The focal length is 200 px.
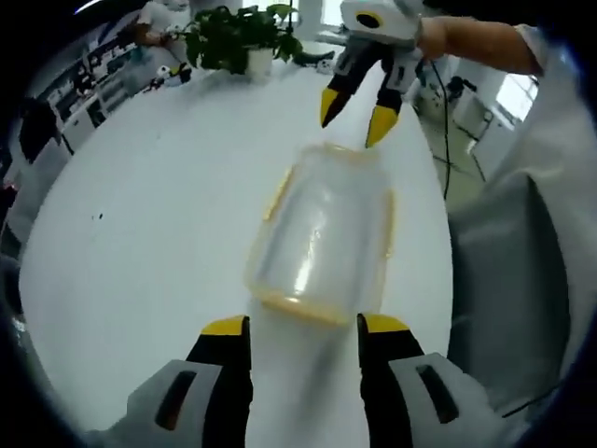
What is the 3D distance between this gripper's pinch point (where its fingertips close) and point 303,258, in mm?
100

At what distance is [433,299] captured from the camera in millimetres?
207

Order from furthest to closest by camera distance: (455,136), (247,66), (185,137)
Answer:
(455,136), (247,66), (185,137)

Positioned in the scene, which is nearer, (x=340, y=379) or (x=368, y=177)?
(x=340, y=379)

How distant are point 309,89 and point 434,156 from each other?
1.95m

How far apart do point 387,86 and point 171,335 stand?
359 millimetres

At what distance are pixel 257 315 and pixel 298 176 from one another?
19.6 cm

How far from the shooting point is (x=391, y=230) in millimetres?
254

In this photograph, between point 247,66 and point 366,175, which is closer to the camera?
point 366,175

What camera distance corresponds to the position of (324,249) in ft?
0.76

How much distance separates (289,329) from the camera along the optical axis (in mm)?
183

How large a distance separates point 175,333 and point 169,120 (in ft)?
1.55

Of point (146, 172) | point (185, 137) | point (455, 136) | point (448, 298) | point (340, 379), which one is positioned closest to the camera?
point (340, 379)

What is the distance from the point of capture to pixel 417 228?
0.853ft

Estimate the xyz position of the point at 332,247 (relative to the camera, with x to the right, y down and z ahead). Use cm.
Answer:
(3.4, 2.7, 23.3)

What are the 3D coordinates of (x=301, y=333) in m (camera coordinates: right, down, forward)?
(-0.002, 0.112, 0.182)

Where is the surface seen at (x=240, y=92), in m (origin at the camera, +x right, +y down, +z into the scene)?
(-0.173, -0.359, 0.432)

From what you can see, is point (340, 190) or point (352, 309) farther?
point (340, 190)

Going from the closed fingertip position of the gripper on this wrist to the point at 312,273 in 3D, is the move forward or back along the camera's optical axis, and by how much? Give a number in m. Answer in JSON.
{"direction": "forward", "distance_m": 0.091}

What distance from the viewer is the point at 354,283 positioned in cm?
21.3

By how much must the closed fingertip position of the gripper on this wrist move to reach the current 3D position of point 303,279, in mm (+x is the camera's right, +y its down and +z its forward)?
(2, 9, 87)

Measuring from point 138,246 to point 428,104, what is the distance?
168.66 inches

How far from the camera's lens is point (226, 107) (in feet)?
1.26

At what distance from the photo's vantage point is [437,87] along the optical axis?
2714 millimetres

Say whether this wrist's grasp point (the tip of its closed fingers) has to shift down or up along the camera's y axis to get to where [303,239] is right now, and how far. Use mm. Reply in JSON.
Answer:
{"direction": "up", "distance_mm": 33}

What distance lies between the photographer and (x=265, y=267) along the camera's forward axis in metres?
0.21

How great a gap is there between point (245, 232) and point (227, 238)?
0.02 metres
